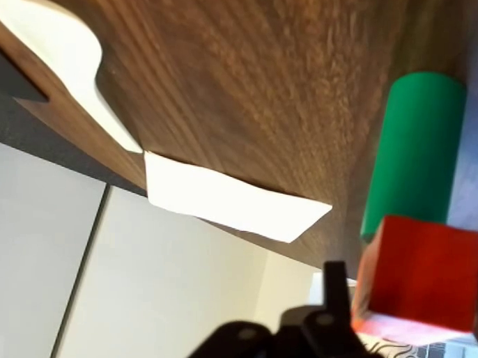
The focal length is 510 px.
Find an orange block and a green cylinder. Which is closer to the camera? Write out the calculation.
Orange block: at (419, 263), depth ≈ 14.6 cm
Green cylinder: at (410, 188), depth ≈ 17.0 cm
Depths: 14.6 < 17.0
Closer: orange block
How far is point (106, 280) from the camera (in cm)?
148.4
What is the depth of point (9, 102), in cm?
116.5
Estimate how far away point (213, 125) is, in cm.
26.1
